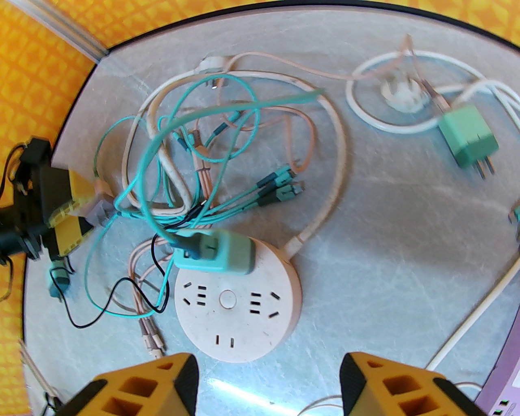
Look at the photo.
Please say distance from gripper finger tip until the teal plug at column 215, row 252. around 0.082 m
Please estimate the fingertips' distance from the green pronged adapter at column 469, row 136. around 0.210 m
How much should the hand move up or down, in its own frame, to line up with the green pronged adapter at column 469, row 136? 0.075 m up
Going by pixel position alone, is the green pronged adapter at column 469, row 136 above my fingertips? yes
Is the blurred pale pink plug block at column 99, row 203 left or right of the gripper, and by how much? 0.197 m left
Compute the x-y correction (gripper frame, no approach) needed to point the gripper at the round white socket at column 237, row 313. 0.019 m left and 0.061 m down
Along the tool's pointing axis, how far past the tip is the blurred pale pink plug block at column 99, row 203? around 0.206 m
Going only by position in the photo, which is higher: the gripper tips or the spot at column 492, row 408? the gripper tips
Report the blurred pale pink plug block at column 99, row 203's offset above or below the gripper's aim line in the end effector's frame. 0.024 m down
